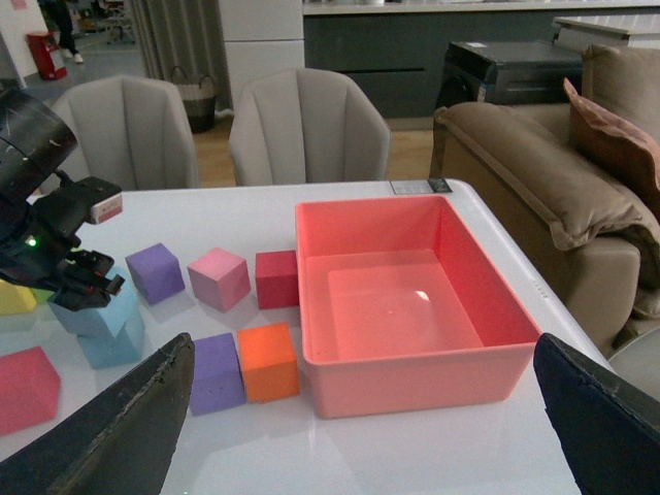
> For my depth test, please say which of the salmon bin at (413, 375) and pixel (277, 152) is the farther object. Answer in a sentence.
Comparing how far the salmon bin at (413, 375) and pixel (277, 152) are from the camera, the farther is pixel (277, 152).
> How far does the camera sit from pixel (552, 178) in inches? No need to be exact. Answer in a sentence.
The distance between the lens and pixel (552, 178) is 42 inches.
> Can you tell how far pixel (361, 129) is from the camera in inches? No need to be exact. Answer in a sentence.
Pixel (361, 129) is at a depth of 45 inches.
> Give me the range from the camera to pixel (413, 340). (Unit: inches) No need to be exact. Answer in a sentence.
Pixel (413, 340) has a depth from the camera of 21 inches.
